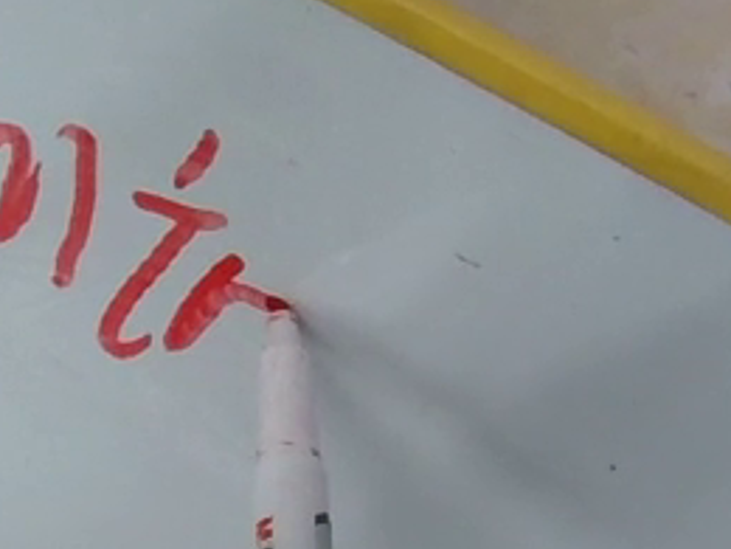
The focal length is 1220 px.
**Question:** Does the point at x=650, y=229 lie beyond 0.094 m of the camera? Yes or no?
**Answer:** yes

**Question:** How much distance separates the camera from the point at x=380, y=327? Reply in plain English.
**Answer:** Its depth is about 0.178 m.

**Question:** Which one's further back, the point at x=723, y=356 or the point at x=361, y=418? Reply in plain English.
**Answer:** Probably the point at x=361, y=418.

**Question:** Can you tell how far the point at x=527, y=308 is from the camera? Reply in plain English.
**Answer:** It's about 0.169 m away.

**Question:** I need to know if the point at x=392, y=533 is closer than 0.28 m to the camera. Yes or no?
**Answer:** yes

